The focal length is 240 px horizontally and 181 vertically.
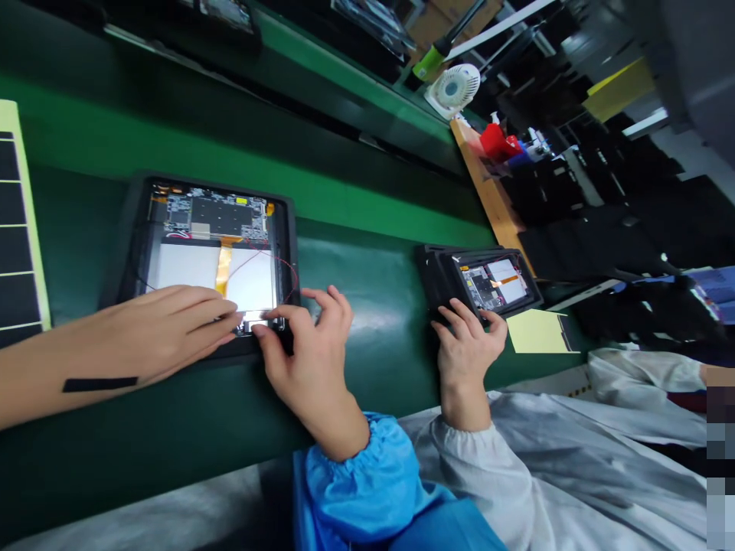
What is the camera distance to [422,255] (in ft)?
1.378

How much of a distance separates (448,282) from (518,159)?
2.916ft

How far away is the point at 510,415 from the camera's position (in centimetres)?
51.2

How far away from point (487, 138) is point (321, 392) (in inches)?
40.71

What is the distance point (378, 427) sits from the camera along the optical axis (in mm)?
243

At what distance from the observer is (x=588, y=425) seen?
459 millimetres

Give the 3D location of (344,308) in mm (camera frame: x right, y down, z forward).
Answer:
(-24, 45, 242)

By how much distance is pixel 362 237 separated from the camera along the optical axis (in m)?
0.378

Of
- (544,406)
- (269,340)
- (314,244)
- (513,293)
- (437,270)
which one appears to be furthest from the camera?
(544,406)

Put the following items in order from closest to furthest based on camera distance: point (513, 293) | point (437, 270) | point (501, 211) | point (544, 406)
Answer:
point (437, 270) → point (513, 293) → point (544, 406) → point (501, 211)

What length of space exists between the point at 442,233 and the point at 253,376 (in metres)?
0.459

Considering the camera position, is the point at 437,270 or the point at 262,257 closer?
the point at 262,257

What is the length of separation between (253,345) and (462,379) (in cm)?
28.7

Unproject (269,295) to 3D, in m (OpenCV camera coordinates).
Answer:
(-0.105, 0.028, 0.248)

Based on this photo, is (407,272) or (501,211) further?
(501,211)

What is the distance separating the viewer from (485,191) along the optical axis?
694 mm

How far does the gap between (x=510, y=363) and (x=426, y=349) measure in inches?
8.61

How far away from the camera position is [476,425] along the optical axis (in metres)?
0.329

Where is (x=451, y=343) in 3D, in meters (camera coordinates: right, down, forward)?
(0.116, 0.125, 0.343)

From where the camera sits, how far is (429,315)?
0.405 metres

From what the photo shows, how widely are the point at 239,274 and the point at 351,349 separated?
18.2cm

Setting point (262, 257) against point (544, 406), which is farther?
point (544, 406)

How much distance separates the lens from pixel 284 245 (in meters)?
0.276
